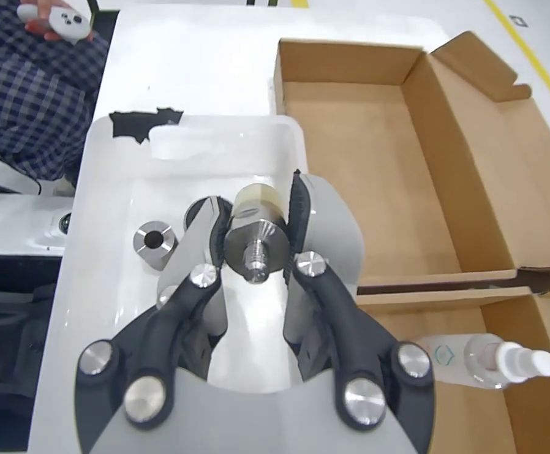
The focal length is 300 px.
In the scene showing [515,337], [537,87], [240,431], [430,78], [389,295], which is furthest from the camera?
[537,87]

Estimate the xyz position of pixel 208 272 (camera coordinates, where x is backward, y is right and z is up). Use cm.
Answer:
(-9.0, -2.1, -1.4)

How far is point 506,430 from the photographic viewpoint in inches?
11.54

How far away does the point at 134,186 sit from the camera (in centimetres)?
34.0

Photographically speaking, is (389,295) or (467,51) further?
(467,51)

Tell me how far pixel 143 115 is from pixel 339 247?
9.38 inches

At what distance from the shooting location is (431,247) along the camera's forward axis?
1.163 ft

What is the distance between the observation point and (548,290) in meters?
0.271

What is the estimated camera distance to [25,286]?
587mm

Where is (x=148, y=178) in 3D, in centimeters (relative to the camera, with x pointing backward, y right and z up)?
(-34.5, -15.5, 5.8)

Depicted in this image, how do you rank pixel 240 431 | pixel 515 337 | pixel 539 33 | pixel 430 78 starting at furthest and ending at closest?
pixel 539 33
pixel 430 78
pixel 515 337
pixel 240 431

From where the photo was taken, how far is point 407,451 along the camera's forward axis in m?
0.055

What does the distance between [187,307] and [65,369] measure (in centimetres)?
19.3

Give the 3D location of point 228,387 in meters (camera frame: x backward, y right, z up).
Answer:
(-0.285, -0.045, -0.150)

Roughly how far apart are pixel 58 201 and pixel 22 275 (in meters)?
0.160

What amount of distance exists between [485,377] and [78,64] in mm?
771

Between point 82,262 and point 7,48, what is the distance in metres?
0.549

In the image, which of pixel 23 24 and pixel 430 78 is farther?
pixel 23 24

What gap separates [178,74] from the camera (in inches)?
16.22

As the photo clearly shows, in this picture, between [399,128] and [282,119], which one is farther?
[399,128]

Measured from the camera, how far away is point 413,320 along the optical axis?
0.322 meters

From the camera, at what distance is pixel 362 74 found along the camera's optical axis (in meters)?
0.422

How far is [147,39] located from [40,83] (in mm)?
218
